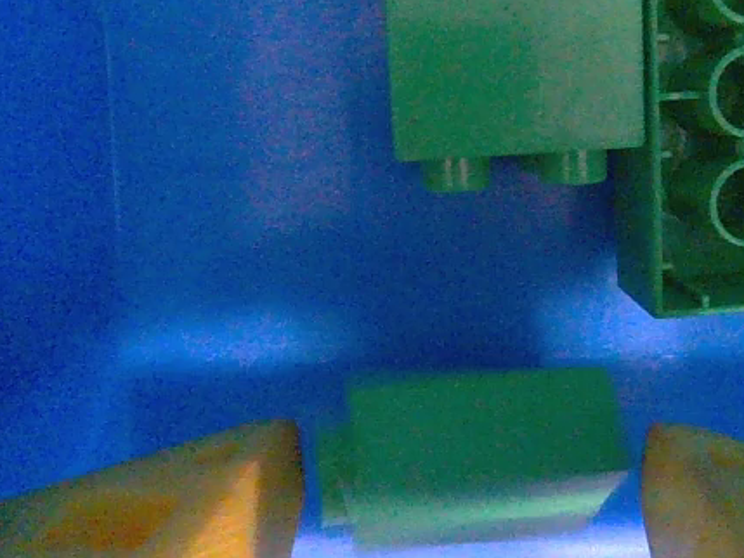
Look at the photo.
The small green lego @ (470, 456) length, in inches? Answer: 1.8 inches.
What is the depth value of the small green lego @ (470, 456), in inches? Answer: 3.6 inches.
